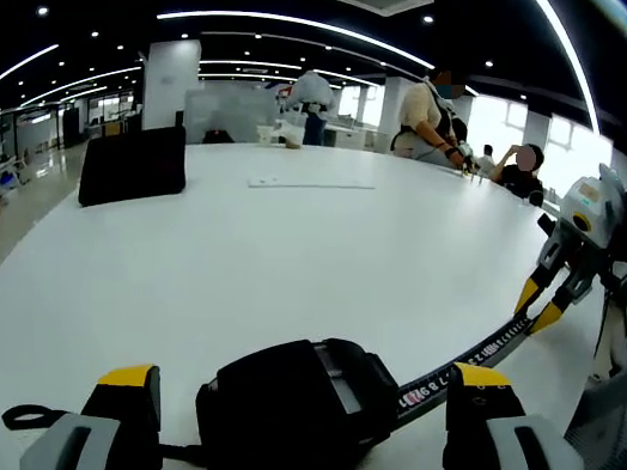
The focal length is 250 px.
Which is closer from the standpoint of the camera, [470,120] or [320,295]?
[320,295]

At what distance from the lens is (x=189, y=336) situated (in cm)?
17.2

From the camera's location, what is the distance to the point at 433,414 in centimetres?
13.5

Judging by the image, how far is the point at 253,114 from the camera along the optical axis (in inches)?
41.30

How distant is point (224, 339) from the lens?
17.8 centimetres

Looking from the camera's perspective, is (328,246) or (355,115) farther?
(355,115)

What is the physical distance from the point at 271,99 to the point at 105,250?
1.045m

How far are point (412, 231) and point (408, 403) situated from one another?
1.065 ft

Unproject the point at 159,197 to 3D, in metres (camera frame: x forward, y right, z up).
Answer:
(0.405, -0.284, 0.073)

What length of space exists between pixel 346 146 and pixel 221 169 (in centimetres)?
306.4

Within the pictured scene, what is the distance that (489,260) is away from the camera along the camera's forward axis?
0.365 metres

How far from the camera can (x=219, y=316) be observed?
0.649 feet

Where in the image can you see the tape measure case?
[293, 422]

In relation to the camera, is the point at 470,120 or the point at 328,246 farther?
the point at 470,120

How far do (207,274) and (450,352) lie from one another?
24.9 cm

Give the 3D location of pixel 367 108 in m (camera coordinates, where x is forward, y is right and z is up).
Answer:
(5.565, 1.323, 3.116)

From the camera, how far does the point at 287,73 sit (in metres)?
5.490

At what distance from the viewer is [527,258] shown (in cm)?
40.6
